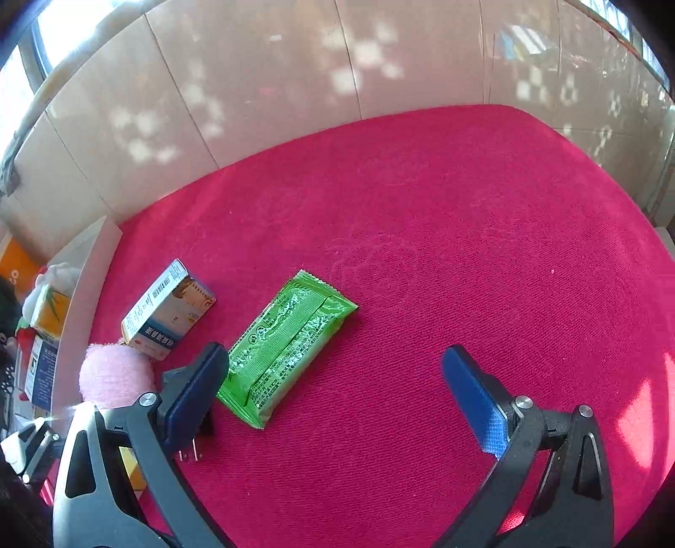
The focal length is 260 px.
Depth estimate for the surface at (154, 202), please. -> About 30.8 cm
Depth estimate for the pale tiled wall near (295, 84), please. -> About 24.0 cm
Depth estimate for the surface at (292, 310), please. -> About 14.8 cm
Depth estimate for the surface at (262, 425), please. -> About 11.9 cm
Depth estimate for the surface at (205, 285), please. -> About 17.8 cm
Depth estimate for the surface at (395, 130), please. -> About 26.0 cm
